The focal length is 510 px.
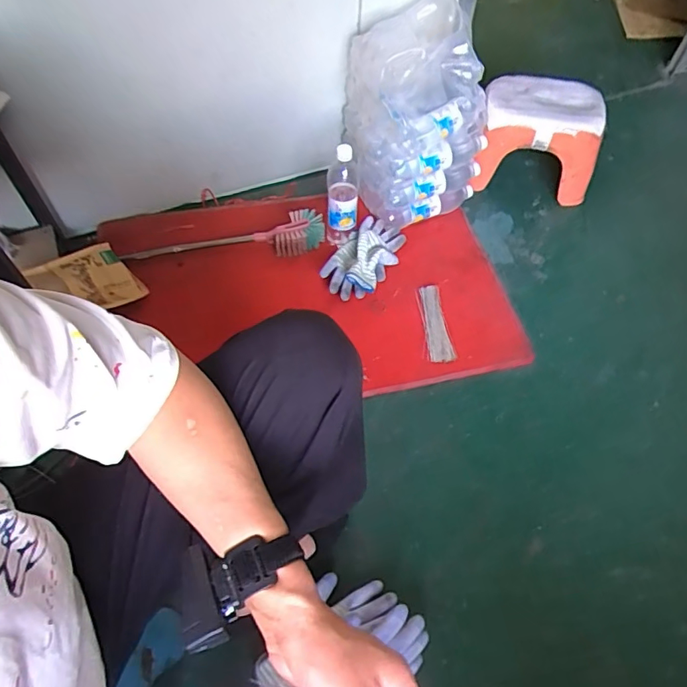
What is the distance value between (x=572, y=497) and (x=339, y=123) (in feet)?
3.331

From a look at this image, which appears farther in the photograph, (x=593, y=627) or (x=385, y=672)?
(x=593, y=627)

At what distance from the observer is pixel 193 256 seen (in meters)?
1.140

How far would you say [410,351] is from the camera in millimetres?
1005

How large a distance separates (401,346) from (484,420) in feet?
0.697

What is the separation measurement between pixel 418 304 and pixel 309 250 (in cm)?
28.7

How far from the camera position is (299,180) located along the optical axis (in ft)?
4.395

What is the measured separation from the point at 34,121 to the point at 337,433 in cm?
114.7

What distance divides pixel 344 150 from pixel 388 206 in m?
0.205

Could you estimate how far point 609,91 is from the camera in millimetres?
1543

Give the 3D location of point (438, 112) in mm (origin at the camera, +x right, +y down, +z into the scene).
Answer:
(201, -488, 1066)

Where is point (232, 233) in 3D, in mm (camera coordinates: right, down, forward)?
(-263, -262, 1197)

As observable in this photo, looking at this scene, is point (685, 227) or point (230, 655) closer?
point (230, 655)

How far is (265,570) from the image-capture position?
0.366m

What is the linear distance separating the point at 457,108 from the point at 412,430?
68.5cm

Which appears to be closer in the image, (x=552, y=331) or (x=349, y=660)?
(x=349, y=660)

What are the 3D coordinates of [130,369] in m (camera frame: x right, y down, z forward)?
(-0.160, 0.019, 0.380)

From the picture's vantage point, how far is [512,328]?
1042mm

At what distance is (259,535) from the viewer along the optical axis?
378 millimetres

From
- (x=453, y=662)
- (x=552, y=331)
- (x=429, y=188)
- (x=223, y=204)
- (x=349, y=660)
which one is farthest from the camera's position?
(x=223, y=204)

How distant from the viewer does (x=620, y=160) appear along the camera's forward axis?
136.7 cm

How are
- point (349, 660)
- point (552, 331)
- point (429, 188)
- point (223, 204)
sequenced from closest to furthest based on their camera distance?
1. point (349, 660)
2. point (552, 331)
3. point (429, 188)
4. point (223, 204)

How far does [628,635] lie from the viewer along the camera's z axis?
74.4 cm
